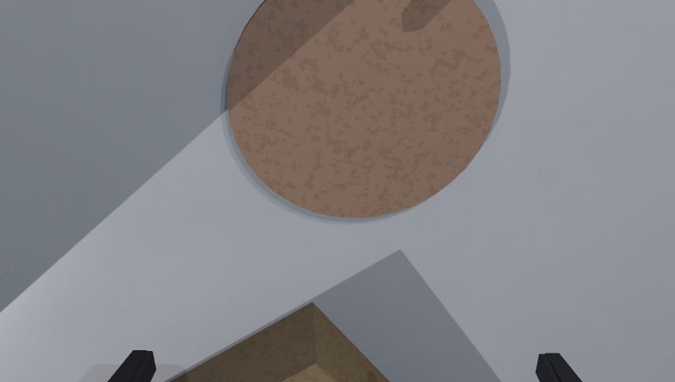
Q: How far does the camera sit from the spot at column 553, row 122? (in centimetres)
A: roughly 20.5cm
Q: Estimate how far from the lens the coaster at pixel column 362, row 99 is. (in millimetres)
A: roughly 188mm
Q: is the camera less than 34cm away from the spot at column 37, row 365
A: yes
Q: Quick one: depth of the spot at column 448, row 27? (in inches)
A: roughly 7.0in
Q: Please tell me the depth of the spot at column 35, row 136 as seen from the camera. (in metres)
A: roughly 0.187m
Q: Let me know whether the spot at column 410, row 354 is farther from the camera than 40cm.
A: no
